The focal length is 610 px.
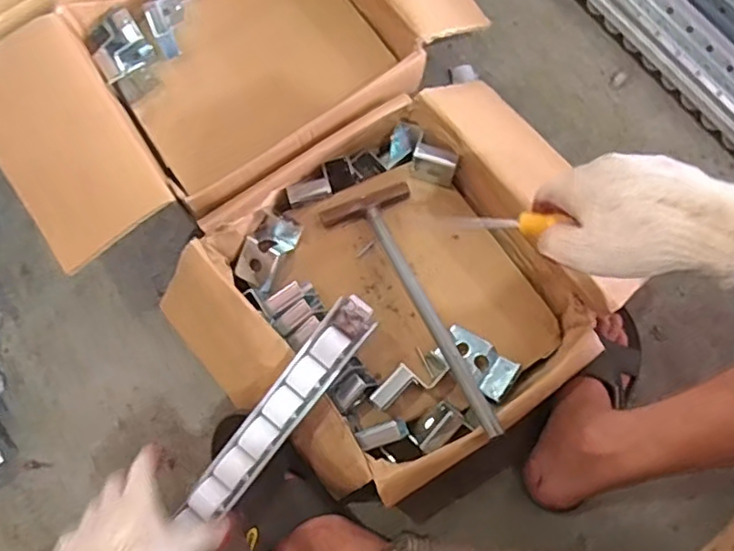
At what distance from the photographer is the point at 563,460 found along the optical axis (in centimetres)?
60.0

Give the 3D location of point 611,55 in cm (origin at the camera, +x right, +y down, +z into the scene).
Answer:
(33.3, -30.0, 82.8)

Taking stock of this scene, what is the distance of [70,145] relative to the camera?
629 mm

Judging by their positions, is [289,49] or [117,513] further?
[289,49]

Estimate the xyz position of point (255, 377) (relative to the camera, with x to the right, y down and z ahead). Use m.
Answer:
(-0.116, 0.106, 0.635)

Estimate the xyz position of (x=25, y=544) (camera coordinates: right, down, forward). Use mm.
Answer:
(-366, 288, 652)

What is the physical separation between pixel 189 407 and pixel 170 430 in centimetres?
3.1

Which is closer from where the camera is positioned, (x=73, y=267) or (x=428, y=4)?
(x=73, y=267)

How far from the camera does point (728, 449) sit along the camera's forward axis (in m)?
0.50

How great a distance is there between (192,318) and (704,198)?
516 mm

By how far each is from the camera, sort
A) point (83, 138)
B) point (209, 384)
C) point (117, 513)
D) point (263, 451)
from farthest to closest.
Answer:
1. point (209, 384)
2. point (83, 138)
3. point (263, 451)
4. point (117, 513)

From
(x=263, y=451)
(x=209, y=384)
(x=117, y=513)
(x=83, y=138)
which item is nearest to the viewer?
(x=117, y=513)

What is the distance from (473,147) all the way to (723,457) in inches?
14.50

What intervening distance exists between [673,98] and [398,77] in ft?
1.29

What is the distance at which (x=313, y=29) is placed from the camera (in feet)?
2.49

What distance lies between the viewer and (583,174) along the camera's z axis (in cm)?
40.0

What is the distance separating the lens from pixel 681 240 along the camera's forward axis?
34.7 centimetres

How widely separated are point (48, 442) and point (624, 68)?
2.808ft

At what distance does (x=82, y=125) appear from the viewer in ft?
2.08

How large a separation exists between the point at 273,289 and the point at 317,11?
364mm

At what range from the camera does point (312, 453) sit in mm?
616

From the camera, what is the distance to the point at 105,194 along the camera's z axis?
2.031ft

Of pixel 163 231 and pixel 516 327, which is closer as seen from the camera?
pixel 516 327
